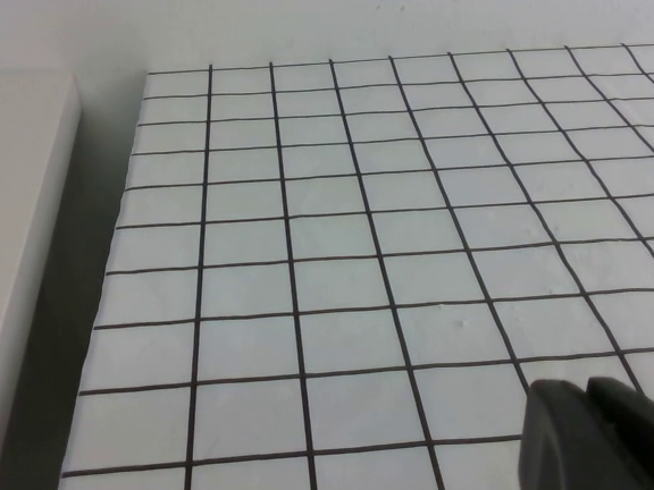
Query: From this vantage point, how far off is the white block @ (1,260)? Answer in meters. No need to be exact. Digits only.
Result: 0.39
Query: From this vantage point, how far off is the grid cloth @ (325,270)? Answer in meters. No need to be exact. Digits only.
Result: 0.38
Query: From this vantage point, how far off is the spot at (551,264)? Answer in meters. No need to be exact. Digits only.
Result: 0.38
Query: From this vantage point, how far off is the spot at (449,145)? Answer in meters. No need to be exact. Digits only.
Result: 0.48
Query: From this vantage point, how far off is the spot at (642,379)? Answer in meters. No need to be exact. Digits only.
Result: 0.32
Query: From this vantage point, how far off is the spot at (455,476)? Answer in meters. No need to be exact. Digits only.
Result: 0.28
